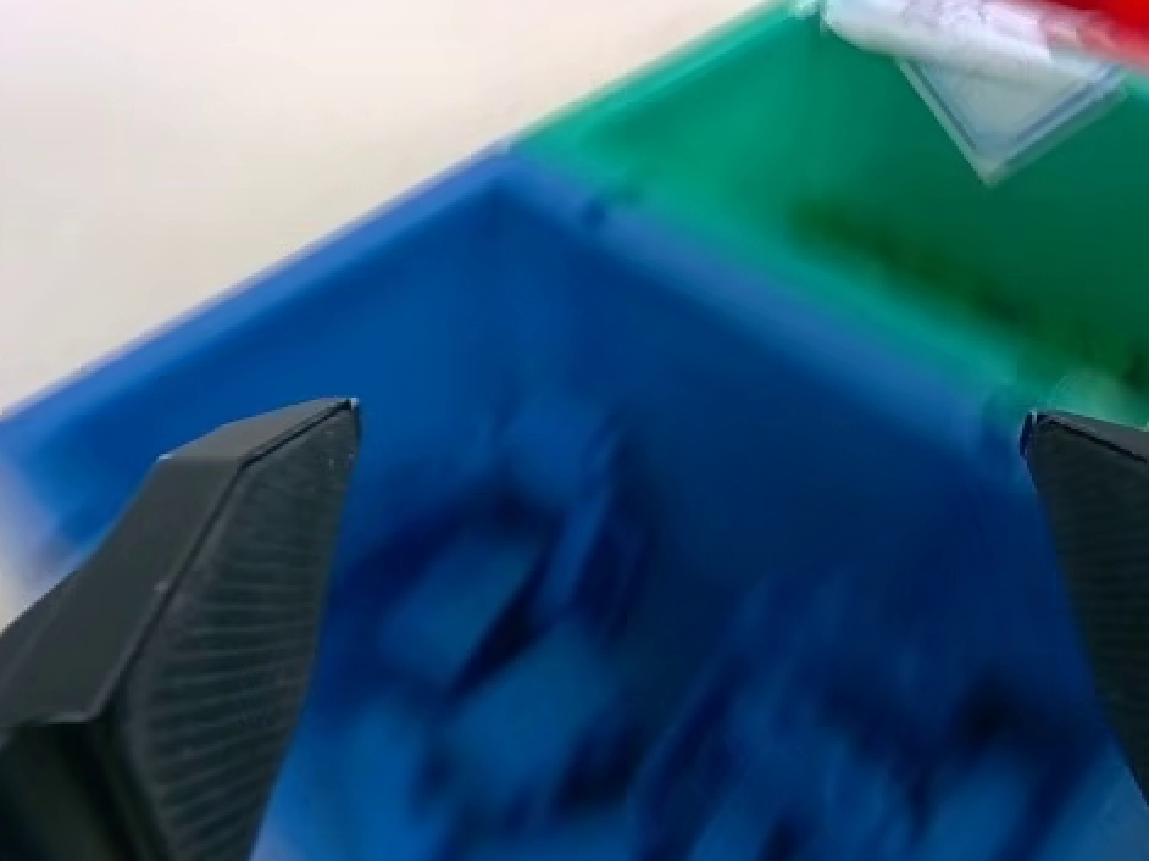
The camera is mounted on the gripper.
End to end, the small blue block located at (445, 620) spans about 3 centimeters.
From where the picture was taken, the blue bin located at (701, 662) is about 18 centimeters away.
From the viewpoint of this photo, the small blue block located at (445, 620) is 19 centimeters away.
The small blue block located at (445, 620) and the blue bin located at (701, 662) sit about 5 centimeters from each other.
